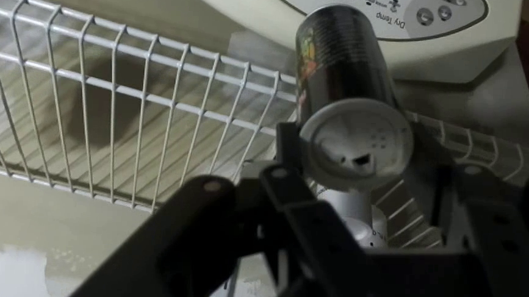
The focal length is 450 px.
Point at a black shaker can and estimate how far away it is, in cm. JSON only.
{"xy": [356, 134], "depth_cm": 15.3}
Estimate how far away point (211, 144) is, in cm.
67.5
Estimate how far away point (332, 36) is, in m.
0.187
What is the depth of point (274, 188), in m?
0.117
